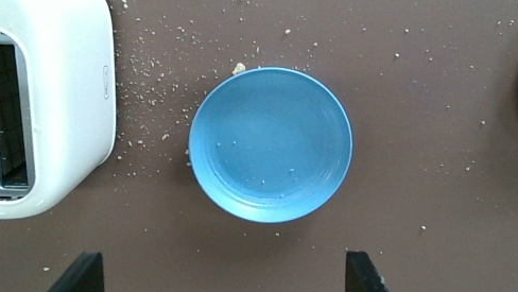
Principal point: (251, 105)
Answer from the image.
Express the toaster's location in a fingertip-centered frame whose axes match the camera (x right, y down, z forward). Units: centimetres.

(-16.8, -12.4, 16.5)

